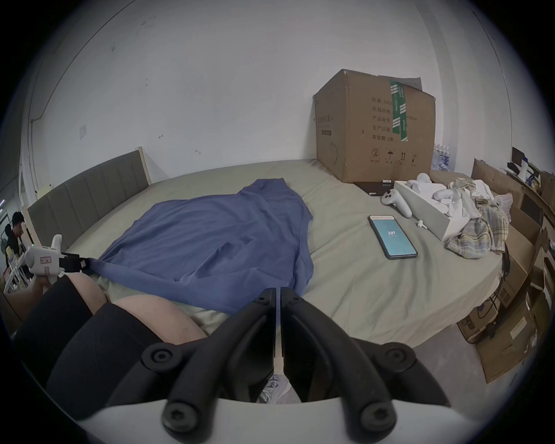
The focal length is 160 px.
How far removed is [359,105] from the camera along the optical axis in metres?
0.493

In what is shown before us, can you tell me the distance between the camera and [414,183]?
412 millimetres

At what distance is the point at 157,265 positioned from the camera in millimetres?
296

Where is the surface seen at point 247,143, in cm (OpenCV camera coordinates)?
(-22.2, -59.3, 113.5)

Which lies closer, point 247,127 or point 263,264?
point 263,264

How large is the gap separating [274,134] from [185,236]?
1.019m

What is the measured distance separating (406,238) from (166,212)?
75.7 cm

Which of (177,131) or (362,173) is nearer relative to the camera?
(362,173)

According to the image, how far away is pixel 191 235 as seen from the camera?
385 millimetres

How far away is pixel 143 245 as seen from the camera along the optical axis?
0.362 metres

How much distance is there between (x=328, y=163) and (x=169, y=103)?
52.36 inches

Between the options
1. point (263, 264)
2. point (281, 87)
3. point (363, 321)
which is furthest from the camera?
point (281, 87)

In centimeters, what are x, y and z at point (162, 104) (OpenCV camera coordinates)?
(-95.1, -97.6, 89.9)

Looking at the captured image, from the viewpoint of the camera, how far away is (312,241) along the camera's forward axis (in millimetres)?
346

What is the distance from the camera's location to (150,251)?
33.9 cm

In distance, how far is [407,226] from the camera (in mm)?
351

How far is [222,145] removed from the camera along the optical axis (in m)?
1.134

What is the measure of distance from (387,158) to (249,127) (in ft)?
3.097

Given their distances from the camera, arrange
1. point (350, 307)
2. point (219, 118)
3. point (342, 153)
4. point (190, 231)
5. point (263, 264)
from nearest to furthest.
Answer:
point (350, 307)
point (263, 264)
point (190, 231)
point (342, 153)
point (219, 118)

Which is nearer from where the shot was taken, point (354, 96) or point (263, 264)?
point (263, 264)

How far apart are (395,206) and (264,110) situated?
3.467 feet

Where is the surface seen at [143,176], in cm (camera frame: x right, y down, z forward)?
(-120.6, -41.0, 111.9)

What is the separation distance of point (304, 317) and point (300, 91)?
4.320 ft
